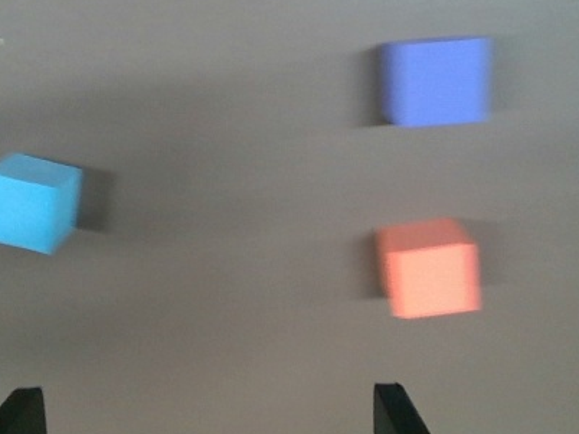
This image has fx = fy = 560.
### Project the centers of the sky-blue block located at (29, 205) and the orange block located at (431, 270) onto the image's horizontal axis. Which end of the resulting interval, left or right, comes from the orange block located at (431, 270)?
right

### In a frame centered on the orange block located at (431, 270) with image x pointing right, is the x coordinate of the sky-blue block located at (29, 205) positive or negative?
negative

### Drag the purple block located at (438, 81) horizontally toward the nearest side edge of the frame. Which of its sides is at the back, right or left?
left

